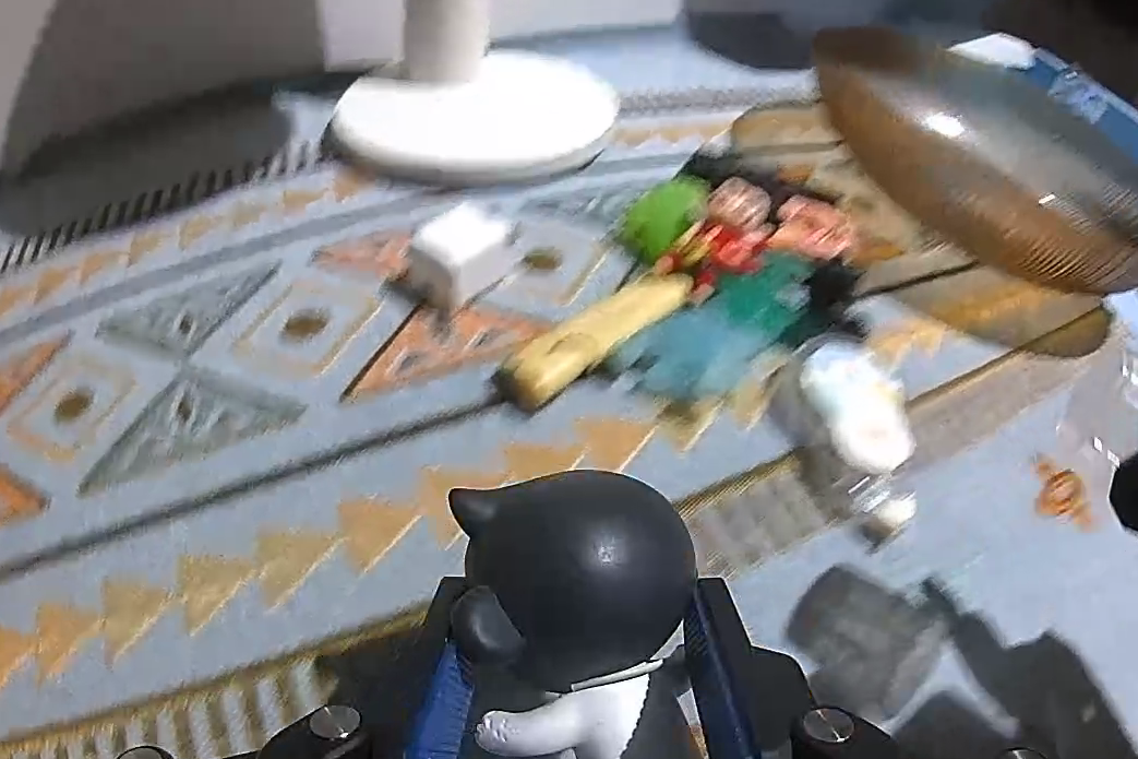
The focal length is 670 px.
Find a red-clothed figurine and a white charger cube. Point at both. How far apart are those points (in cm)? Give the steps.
Red-clothed figurine: at (733, 234), depth ≈ 24.7 cm
White charger cube: at (460, 253), depth ≈ 23.1 cm
Difference across the image ≈ 10.2 cm
Depth difference = 24.7 - 23.1 = 1.6 cm
Distance = √(difference across the image² + depth difference²) = √(10.2² + 1.6²) = 10.3 cm
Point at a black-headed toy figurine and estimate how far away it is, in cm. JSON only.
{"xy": [575, 564], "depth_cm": 9.9}
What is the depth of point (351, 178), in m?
0.30
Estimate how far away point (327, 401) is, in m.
0.21
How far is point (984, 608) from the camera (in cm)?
18.5
